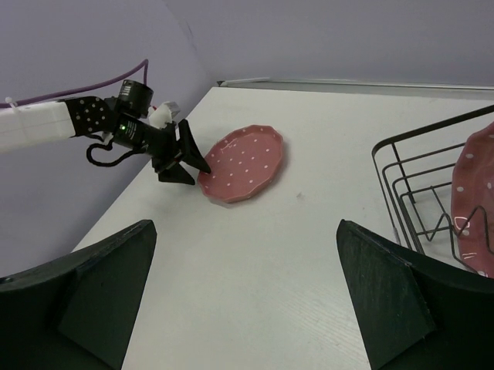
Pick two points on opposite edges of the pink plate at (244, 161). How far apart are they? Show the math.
Real size ≈ 19.2 cm
Edges: (204, 193), (280, 135)
Apparent size = sqrt((280 - 204)^2 + (193 - 135)^2) = 96 px
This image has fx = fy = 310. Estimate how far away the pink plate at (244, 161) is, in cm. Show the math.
Depth = focal length * real size / apparent size = 310 * 19.2 / 96 = 62.0 cm
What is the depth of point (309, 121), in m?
0.623
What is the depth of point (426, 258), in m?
0.092
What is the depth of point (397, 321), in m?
0.087
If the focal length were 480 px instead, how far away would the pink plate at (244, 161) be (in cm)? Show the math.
Depth = focal length * real size / apparent size = 480 * 19.2 / 96 = 96.0 cm
